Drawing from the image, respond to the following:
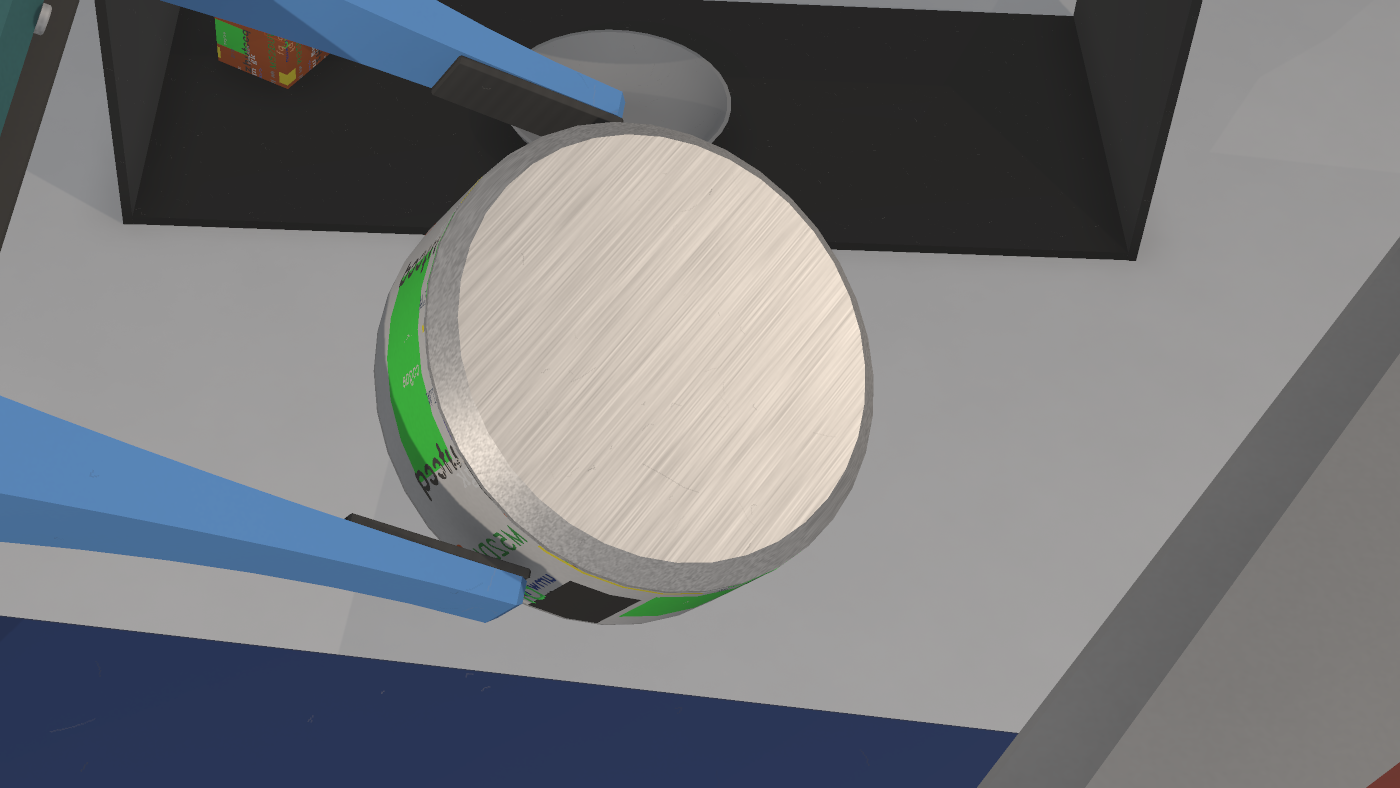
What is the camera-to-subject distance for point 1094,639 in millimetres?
229

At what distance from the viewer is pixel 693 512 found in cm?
40.3

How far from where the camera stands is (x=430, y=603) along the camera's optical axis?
401mm

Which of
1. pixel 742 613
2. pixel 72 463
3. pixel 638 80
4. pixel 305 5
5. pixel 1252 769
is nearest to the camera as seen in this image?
pixel 1252 769

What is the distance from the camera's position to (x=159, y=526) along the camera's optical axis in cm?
37.1

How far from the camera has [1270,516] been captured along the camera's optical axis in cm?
24.1

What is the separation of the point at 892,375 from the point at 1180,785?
1.475 metres

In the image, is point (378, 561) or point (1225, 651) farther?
point (378, 561)

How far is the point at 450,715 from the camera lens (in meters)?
0.596

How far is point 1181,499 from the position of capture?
1596 mm

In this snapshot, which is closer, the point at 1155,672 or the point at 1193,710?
the point at 1193,710

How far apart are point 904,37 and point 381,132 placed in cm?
43.6

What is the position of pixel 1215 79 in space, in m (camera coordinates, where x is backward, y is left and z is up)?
(-1.940, -0.416, 0.254)

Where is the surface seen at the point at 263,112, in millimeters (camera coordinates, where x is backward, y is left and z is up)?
(-1815, 330, 213)

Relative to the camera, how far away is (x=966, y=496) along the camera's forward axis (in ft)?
5.197

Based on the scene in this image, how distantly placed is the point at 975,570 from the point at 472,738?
0.974m

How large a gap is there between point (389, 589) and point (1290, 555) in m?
0.212

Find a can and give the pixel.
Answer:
(625, 373)
